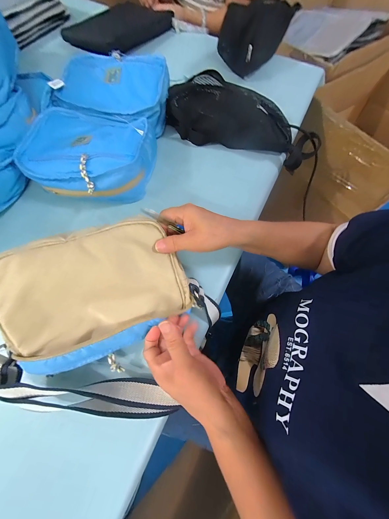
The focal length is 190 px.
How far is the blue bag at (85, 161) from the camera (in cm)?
37.1
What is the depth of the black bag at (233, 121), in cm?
40.0
